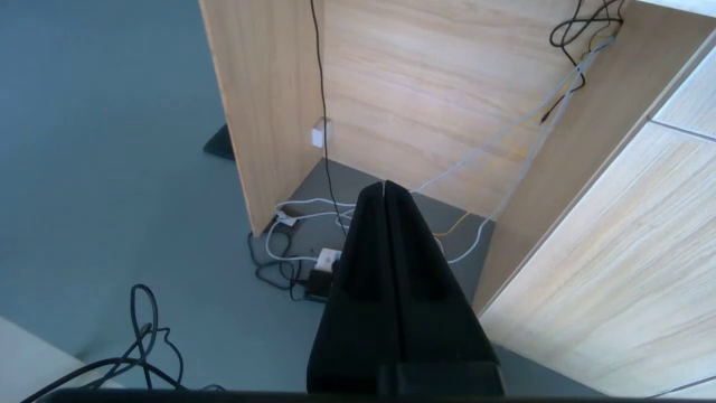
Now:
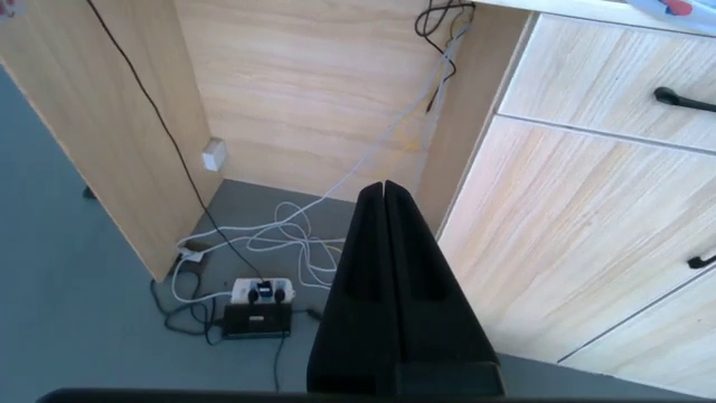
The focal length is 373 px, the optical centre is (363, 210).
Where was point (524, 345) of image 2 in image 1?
[600, 373]
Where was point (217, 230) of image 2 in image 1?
[313, 200]
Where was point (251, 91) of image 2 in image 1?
[371, 78]
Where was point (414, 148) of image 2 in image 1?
[516, 156]
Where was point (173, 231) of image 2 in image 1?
[276, 193]
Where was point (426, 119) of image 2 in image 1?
[539, 130]
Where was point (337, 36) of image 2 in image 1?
[468, 37]
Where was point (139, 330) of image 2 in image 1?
[234, 274]
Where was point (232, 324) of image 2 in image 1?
[314, 286]
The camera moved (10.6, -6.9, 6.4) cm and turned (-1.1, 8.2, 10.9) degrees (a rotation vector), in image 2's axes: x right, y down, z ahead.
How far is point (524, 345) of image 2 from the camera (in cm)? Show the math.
Same point in image 1: (600, 373)
Lens distortion: small
Corrected for the turn = (600, 373) rotated by (1.1, -8.2, -10.9) degrees = (553, 313)
Parallax in y = 313 − 345 = -32 px
Pixels from centre = 313 − 210 = 103 px
Depth = (focal length × move down − pixels from centre × move ahead) / parallax = (373 × (-6.9) − 103 × 6.4) / (-32) = (-2573.7 − 659.2) / (-32) = -3232.9 / (-32) = 101.0 cm
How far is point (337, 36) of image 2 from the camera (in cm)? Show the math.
Same point in image 1: (468, 37)
Lens distortion: small
Corrected for the turn = (468, 37) rotated by (1.1, -8.2, -10.9) degrees = (379, 21)
Parallax in x = 379 − 337 = 42 px
Pixels from centre = 379 − 363 = 16 px
Depth = (focal length × move right − pixels from centre × move ahead) / parallax = (373 × 10.6 − 16 × 6.4) / 42 = (3953.8 − 102.4) / 42 = 3851.4 / 42 = 91.7 cm
